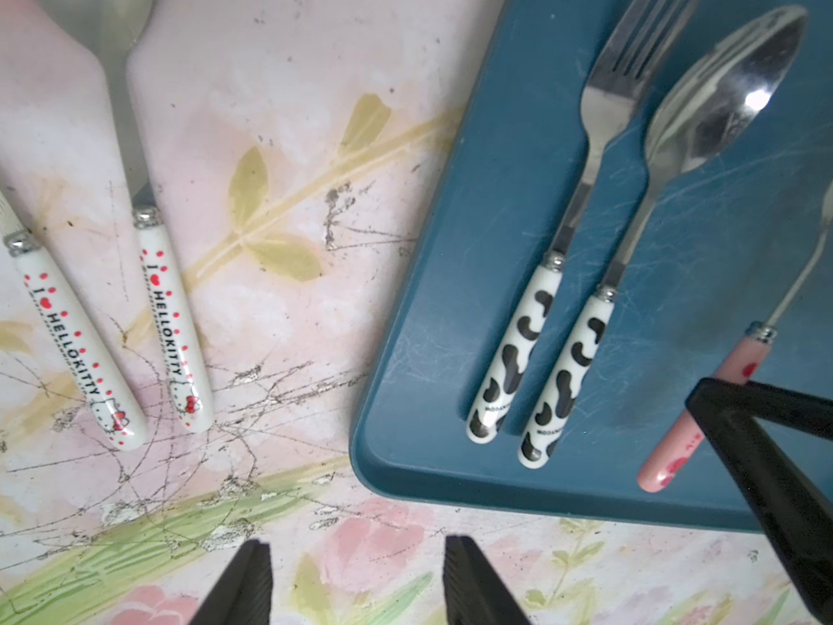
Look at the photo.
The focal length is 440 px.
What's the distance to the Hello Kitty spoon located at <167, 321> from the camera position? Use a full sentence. The camera depth at the Hello Kitty spoon located at <167, 321> is 6.1 inches.
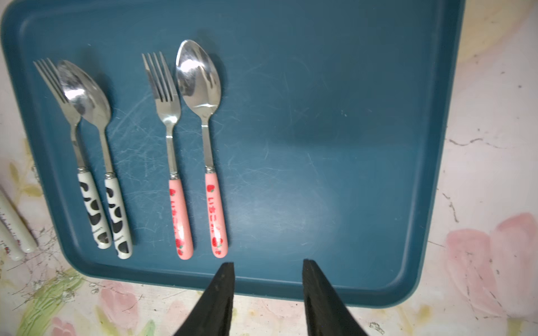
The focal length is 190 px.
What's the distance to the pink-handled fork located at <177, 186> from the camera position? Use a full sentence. The camera depth at the pink-handled fork located at <177, 186> is 7.2 inches.
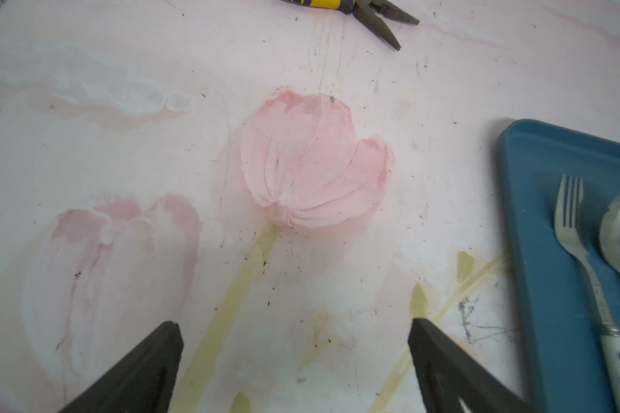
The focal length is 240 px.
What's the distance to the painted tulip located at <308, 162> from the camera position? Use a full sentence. The camera depth at the painted tulip located at <308, 162> is 6.8 inches.
